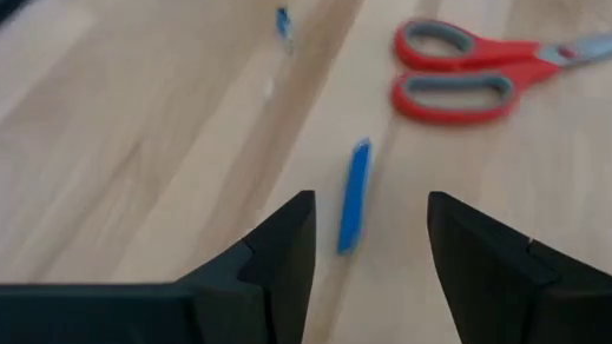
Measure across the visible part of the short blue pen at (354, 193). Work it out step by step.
Real size ~ 5.4 cm
Edge pixels: (347, 253), (361, 140)
Size in the image = sqrt((361 - 347)**2 + (253 - 140)**2) = 114 px
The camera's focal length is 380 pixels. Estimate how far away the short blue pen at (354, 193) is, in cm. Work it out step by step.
Distance from the camera = focal length * real size / size in the image = 380 * 5.4 / 114 = 18.0 cm
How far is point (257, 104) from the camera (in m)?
0.200
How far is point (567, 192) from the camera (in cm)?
18.9
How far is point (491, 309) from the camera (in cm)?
7.0
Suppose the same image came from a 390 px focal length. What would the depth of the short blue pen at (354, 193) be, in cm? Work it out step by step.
Distance from the camera = focal length * real size / size in the image = 390 * 5.4 / 114 = 18.5 cm
